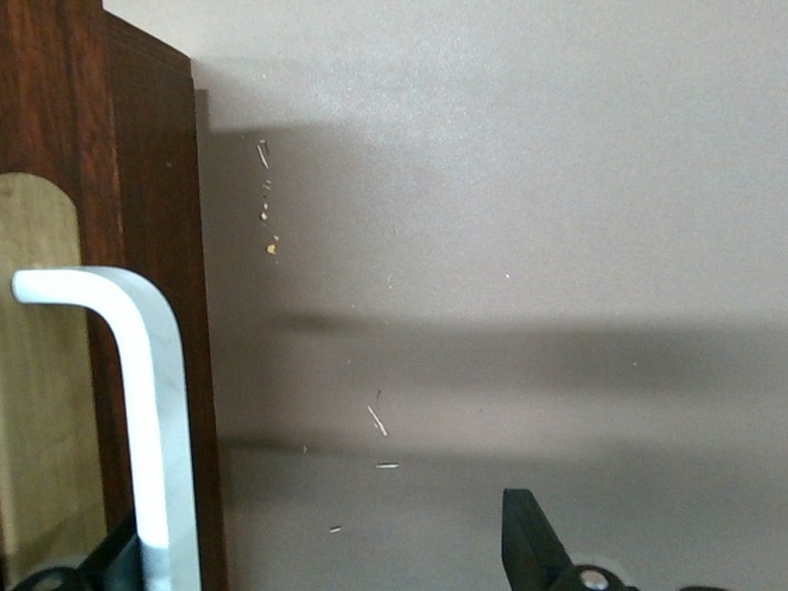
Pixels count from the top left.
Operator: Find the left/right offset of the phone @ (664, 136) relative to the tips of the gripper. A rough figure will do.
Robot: No phone in view, so I can't say.
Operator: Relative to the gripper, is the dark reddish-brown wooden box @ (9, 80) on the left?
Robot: yes
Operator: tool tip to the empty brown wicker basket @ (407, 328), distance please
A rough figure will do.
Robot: I can't spot any empty brown wicker basket.
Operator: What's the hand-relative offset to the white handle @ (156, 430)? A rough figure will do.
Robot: Should be 1 in to the left, 1 in up and 2 in back.
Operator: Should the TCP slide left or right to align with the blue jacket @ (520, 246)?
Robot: This image doesn't seem to have a blue jacket in it.
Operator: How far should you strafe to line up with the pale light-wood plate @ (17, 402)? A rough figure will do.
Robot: Estimate: 3 in to the left.
